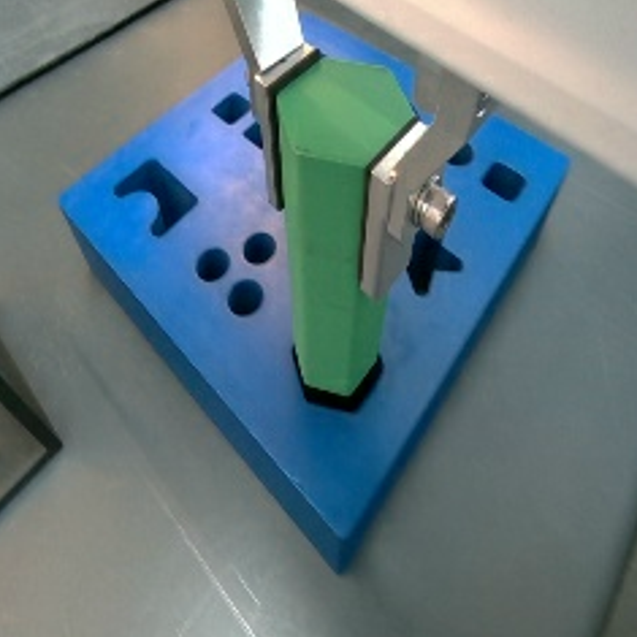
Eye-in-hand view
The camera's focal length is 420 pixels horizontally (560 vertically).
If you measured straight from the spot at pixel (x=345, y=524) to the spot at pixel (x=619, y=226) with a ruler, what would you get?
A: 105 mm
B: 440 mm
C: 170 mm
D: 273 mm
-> D: 273 mm
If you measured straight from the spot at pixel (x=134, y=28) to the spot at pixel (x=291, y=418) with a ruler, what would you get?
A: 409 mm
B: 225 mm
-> A: 409 mm
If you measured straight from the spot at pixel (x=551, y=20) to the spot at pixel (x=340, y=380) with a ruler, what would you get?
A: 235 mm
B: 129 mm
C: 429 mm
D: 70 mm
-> B: 129 mm
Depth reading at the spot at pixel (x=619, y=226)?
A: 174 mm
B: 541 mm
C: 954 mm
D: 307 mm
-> D: 307 mm
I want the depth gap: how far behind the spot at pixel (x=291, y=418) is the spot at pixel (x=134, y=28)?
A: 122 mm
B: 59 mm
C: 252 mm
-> C: 252 mm
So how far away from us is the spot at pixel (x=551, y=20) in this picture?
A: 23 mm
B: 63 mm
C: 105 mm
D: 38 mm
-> B: 63 mm
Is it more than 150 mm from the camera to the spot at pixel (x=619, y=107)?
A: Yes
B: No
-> B: No
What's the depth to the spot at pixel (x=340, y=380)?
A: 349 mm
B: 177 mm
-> B: 177 mm
